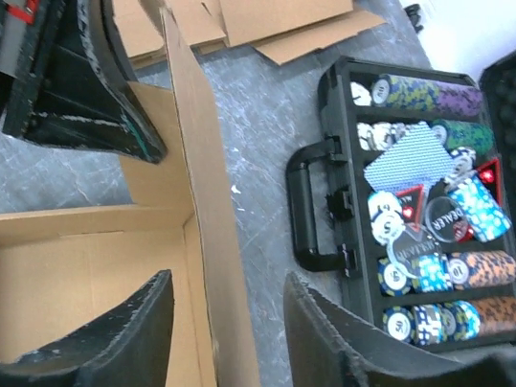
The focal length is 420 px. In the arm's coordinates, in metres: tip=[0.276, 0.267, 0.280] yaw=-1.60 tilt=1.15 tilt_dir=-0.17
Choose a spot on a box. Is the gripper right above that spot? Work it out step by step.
Box: pixel (56, 262)
Going straight down, the gripper lands at: (146, 310)
Error right in the picture ≈ -0.084 m
Error up in the picture ≈ 0.041 m
Picture right, in the arm's axes = (cos(yaw), sin(yaw)) = (cos(-1.60), sin(-1.60)) = (-0.029, -1.000)
Picture up, in the arm's axes = (-sin(yaw), cos(yaw)) = (1.000, -0.029)
Move = error right × picture right + error up × picture up = -0.084 × (-0.029, -1.000) + 0.041 × (1.000, -0.029) = (0.043, 0.083) m
Target = tip + move = (0.276, 0.267) + (0.043, 0.083) = (0.319, 0.350) m
Distance to move = √(0.043² + 0.083²) = 0.093 m
Lined up (within 0.02 m)? 0.093 ≥ 0.02, so no
